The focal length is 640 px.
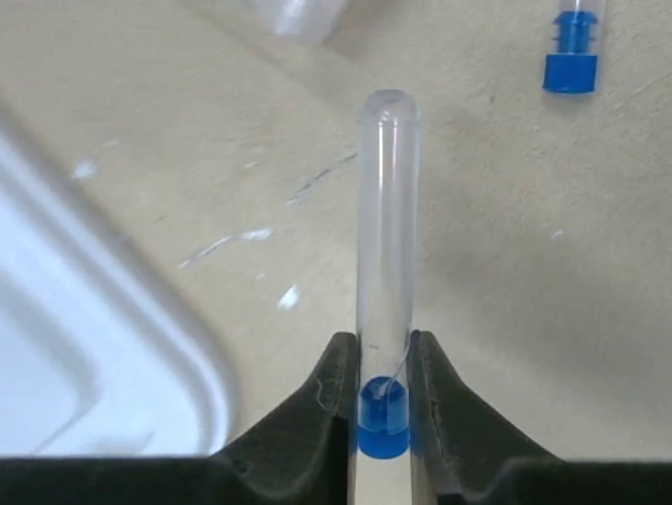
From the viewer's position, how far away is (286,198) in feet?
0.613

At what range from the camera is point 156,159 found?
19.0cm

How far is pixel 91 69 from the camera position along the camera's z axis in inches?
7.30

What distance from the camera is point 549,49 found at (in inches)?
6.42

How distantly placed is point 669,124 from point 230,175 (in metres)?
0.122

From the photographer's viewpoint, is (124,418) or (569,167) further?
(124,418)

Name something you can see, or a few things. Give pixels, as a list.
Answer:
- thin clear blue-capped tube (388, 239)

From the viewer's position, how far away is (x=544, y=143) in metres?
0.170

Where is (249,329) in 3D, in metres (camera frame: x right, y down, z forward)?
(-0.027, 0.024, 0.202)

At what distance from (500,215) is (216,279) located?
0.286ft

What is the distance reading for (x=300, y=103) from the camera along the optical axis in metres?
0.178

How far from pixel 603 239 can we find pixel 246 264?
10.5 centimetres

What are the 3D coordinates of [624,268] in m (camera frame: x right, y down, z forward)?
(0.083, 0.005, 0.176)

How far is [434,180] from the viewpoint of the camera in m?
0.178

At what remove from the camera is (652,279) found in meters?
0.176

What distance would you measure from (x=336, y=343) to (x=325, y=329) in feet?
0.217

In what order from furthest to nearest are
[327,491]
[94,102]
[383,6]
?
[94,102], [383,6], [327,491]

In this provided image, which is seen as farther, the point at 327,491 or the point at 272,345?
the point at 272,345
